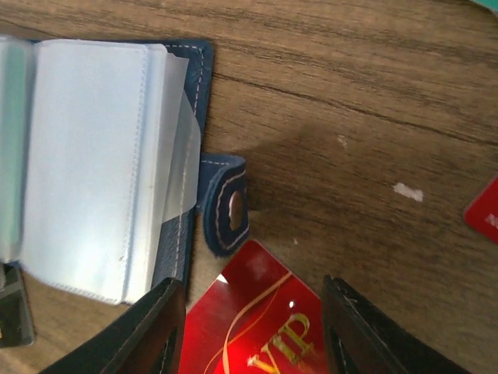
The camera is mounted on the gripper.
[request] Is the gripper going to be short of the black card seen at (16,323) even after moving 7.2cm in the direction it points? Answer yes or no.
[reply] No
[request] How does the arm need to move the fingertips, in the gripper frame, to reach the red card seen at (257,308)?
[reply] Right by 0.2cm / down by 1.4cm / forward by 0.9cm
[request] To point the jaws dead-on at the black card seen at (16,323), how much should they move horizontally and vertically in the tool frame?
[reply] Left by 11.6cm / down by 5.3cm
